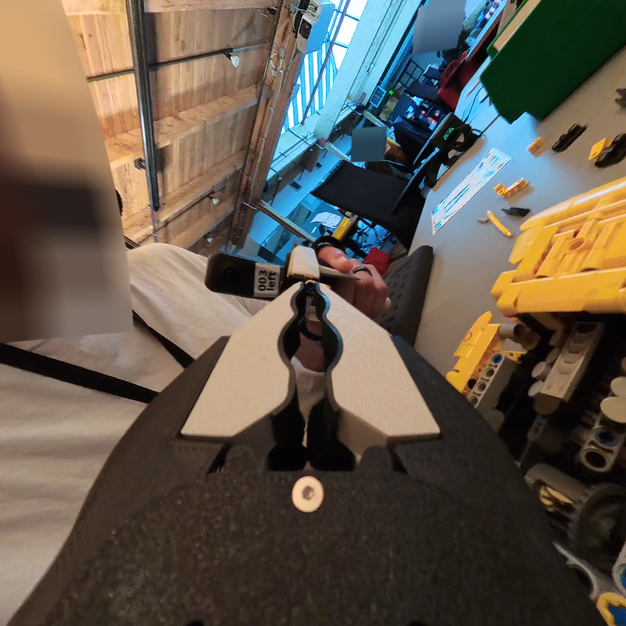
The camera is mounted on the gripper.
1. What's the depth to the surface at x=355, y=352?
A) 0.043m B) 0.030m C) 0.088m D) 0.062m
C
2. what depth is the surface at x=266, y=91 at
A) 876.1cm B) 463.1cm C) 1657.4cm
B
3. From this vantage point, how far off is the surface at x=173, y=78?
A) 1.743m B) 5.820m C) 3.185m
C
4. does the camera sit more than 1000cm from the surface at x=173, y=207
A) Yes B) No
B
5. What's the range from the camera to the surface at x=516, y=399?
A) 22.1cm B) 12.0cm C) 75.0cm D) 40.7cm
B
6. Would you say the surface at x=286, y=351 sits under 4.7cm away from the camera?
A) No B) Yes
A
